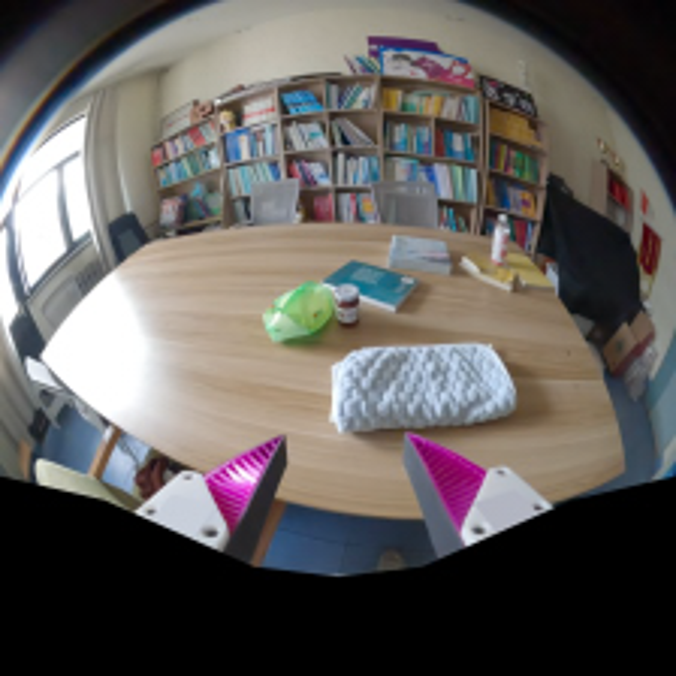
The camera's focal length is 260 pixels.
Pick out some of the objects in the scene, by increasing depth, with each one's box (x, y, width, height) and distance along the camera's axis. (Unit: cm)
small brown bottle: [335, 284, 24, 42]; 58.9 cm
green plastic bag: [263, 281, 72, 60]; 62.3 cm
teal book: [323, 260, 93, 51]; 73.2 cm
white plastic bottle: [492, 214, 18, 52]; 75.0 cm
gray book: [389, 235, 64, 40]; 83.9 cm
gray chair: [371, 181, 67, 48]; 149.0 cm
gray chair: [250, 178, 49, 48]; 200.9 cm
wooden bookshelf: [151, 115, 72, 117]; 208.6 cm

